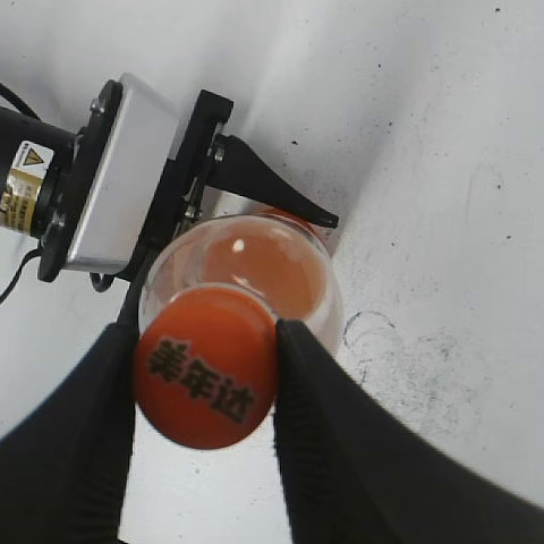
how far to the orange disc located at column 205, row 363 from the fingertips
1.4 cm, roughly.
